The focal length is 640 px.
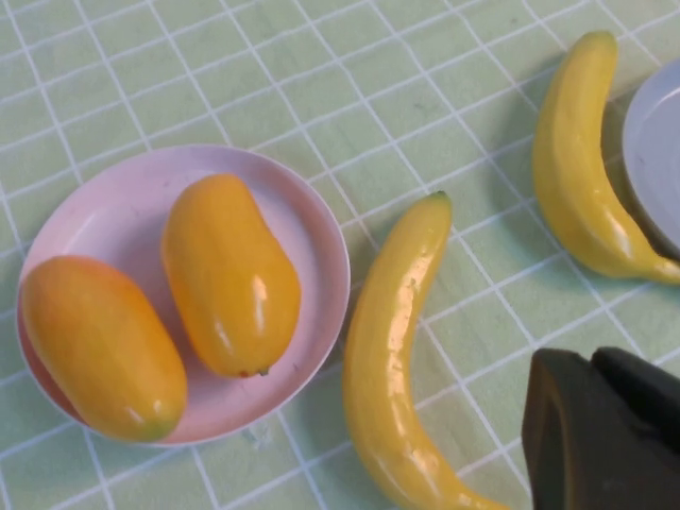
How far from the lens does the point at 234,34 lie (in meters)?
0.467

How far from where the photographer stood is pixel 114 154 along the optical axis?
1.394 feet

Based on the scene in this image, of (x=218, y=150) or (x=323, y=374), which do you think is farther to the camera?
(x=218, y=150)

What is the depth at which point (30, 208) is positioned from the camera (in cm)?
40.9

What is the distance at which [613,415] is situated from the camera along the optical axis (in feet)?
0.285

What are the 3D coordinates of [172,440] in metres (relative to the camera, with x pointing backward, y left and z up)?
(-0.326, 0.082, -0.089)

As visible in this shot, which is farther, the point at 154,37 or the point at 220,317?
the point at 154,37

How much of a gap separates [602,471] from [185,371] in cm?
30.5

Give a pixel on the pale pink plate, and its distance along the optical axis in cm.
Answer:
(318, 238), 38.7 cm

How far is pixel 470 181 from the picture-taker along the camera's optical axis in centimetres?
40.2

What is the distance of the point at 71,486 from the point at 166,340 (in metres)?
0.094

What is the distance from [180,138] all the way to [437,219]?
18.3 cm

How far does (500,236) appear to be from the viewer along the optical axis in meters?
0.385

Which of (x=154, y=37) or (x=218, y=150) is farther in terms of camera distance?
(x=154, y=37)

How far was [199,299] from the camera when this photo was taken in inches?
12.46

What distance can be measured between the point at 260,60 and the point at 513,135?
0.600 feet

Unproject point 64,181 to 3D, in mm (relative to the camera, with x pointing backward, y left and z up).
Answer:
(-417, 175, 53)

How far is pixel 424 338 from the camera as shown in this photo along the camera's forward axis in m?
0.359
